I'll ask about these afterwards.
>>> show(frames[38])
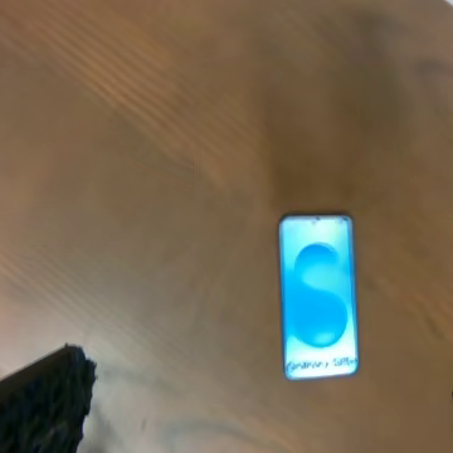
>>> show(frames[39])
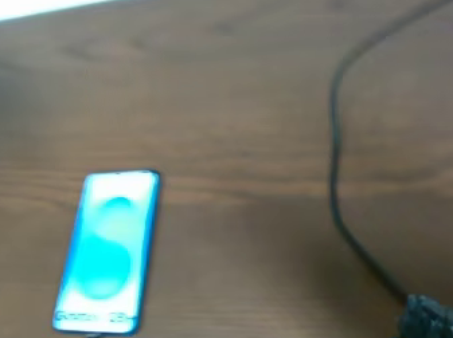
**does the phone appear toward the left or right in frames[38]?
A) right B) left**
A

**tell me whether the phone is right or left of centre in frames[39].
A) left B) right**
A

